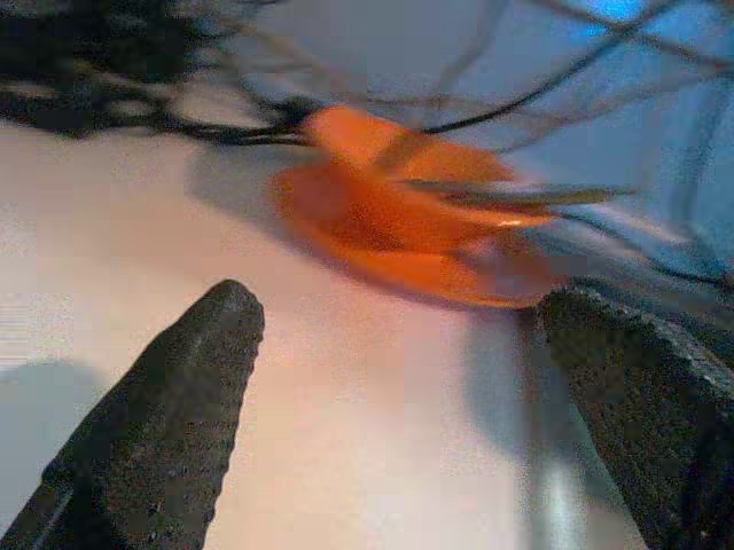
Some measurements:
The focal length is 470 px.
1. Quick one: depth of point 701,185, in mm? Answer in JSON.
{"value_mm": 468}
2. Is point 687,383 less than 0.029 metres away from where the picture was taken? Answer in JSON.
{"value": false}
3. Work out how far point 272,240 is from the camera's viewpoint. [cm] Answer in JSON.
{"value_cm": 29.1}
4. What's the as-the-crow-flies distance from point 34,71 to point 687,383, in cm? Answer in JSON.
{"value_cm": 39.2}
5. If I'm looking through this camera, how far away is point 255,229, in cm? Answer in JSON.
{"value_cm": 29.4}
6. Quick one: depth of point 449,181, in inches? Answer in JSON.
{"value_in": 14.9}
